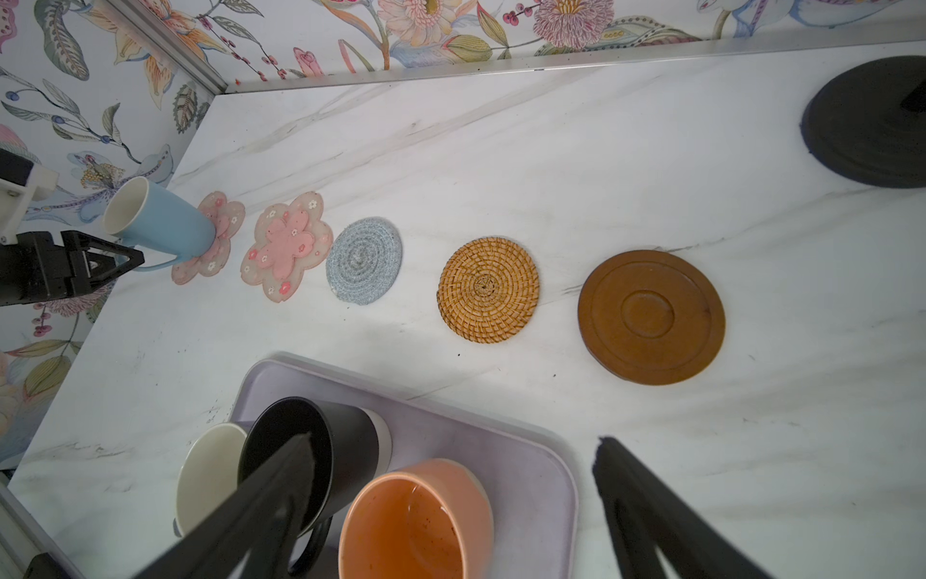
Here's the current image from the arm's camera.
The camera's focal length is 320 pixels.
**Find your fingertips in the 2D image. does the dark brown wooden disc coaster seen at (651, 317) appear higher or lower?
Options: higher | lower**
higher

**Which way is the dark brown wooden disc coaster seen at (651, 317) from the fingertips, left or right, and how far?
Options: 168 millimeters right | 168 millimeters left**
168 millimeters right

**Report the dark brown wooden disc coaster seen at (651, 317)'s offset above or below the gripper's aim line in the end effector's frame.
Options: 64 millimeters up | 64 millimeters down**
64 millimeters down

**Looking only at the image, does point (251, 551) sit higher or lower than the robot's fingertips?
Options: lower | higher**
lower

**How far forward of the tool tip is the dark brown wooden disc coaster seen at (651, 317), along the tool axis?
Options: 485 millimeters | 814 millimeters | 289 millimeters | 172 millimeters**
172 millimeters

